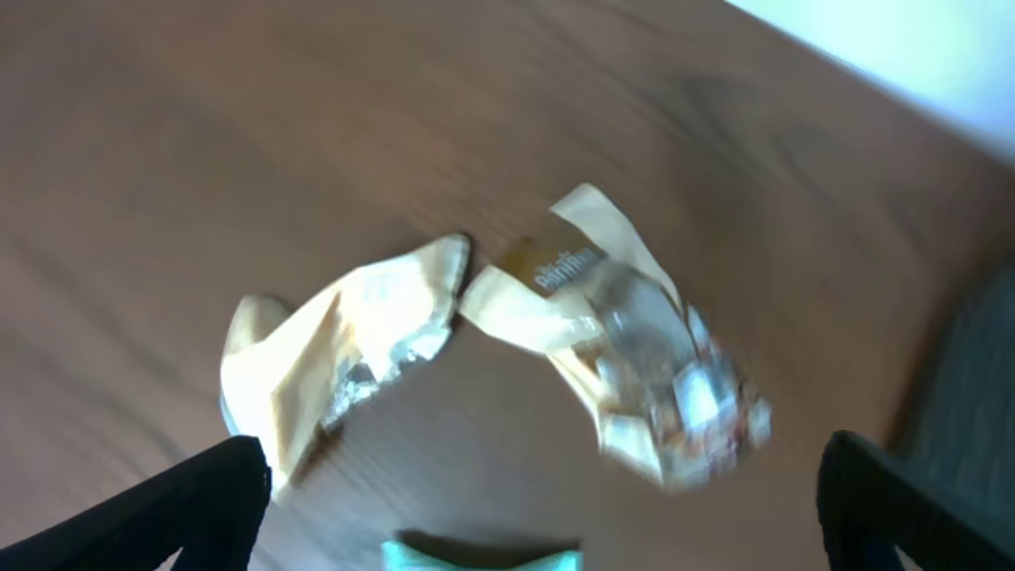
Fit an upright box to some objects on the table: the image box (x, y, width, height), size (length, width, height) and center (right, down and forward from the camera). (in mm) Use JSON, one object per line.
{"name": "crumpled plastic wrapper", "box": [220, 235, 249, 265], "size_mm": [176, 140, 64], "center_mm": [-102, 51, 360]}
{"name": "crumpled plastic wrapper", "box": [460, 186, 311, 304], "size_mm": [230, 145, 51], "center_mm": [89, 40, 371]}

